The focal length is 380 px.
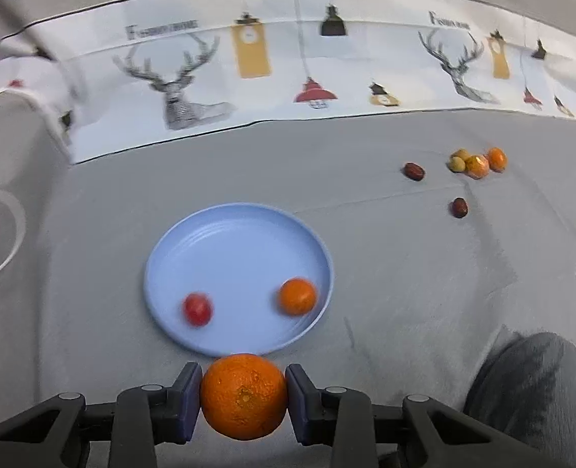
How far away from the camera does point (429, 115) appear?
2.269ft

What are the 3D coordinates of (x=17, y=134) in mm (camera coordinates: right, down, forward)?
(-350, -146, 394)

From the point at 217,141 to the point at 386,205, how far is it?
28.5 centimetres

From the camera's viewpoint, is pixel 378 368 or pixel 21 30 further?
pixel 21 30

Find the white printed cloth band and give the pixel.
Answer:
(308, 69)

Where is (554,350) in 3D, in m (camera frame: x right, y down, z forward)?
(0.266, 0.102, 0.290)

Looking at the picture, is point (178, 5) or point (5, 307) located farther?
point (178, 5)

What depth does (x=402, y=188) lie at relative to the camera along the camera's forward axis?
0.542m

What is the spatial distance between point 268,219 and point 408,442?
1.289 feet

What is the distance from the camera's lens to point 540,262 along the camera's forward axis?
461 mm

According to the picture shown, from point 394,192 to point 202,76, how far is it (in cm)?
40.3

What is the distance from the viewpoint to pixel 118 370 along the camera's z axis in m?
0.336

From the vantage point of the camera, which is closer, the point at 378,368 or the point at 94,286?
the point at 378,368

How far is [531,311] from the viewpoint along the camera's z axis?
0.402 m

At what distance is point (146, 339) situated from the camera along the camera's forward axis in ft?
1.187

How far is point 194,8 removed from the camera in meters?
0.598

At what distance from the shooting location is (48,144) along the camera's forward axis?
1.550 ft

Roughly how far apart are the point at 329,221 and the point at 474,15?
2.266 ft
